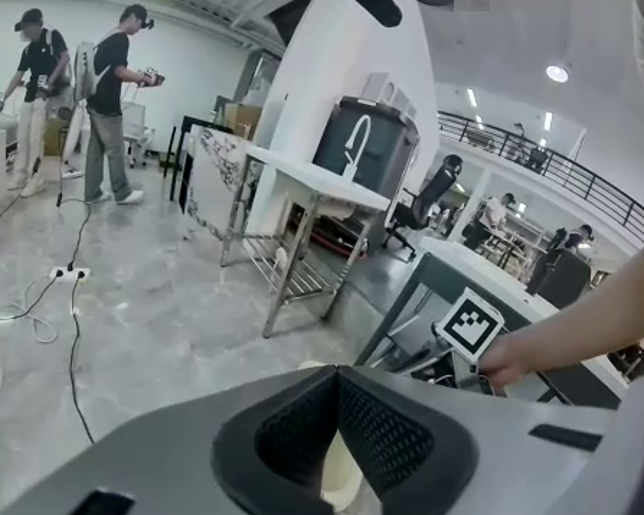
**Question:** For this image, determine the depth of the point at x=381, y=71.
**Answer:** approx. 2315 mm

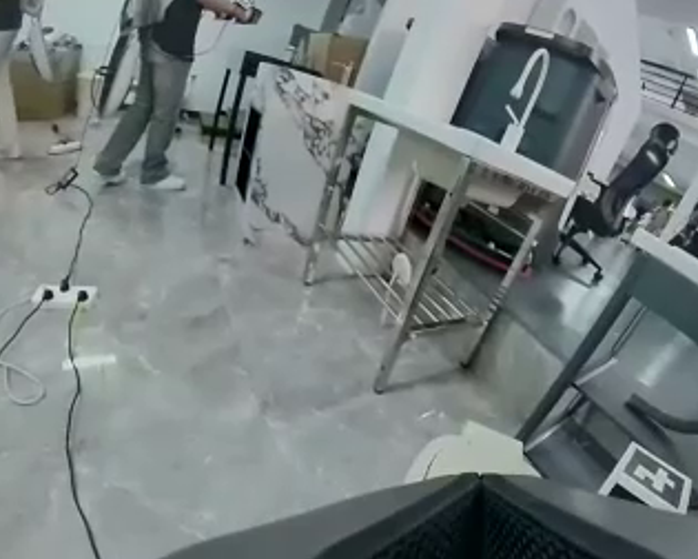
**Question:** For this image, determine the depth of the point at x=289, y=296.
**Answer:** approx. 1438 mm

